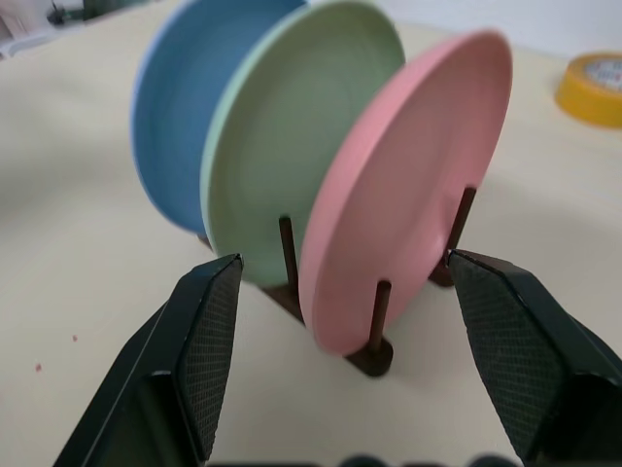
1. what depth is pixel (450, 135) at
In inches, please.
It's roughly 9.0 in from the lens.
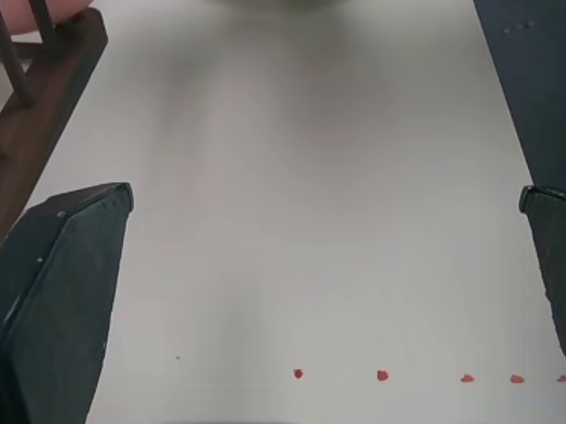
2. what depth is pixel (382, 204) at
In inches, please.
It's roughly 10.3 in from the lens.
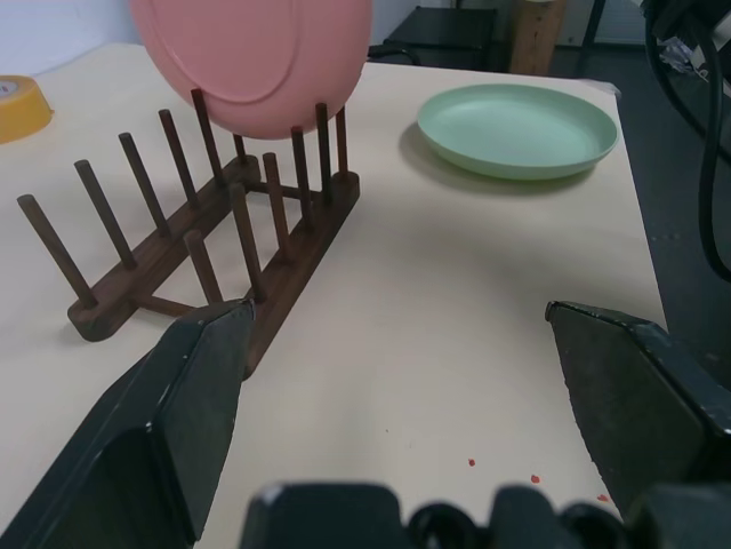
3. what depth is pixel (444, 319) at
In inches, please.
It's roughly 11.0 in from the lens.
